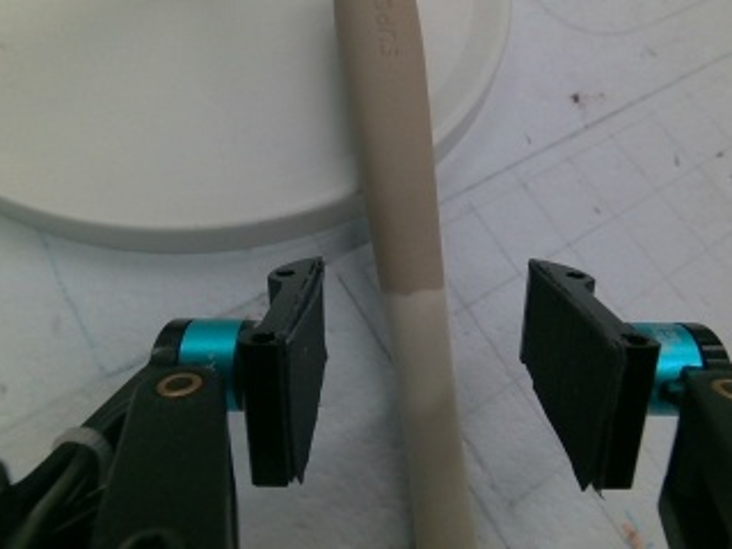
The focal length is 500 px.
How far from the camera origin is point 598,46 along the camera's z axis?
18.3 centimetres

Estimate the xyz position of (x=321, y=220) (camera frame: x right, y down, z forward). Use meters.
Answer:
(-0.013, -0.015, 0.143)

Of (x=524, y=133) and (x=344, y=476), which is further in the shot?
(x=524, y=133)

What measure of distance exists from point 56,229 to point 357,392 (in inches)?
3.66

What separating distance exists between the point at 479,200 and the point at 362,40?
0.058 metres

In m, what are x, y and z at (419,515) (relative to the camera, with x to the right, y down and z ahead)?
(0.013, 0.058, 0.118)

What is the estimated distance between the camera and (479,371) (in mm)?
135

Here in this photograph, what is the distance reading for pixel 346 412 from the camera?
0.420 ft

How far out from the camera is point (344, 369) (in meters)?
0.132

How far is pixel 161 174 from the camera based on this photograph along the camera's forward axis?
0.137 metres

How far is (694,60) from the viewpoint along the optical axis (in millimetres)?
185

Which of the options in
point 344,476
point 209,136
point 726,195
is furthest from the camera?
point 726,195

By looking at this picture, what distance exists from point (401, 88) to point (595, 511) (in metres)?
0.120

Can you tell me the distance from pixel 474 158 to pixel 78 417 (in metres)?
0.133

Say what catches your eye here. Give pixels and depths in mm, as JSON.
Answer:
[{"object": "spatula", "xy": [408, 229], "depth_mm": 126}]

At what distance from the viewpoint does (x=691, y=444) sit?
6.4 centimetres

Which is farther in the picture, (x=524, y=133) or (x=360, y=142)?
(x=524, y=133)

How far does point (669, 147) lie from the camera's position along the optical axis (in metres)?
0.168
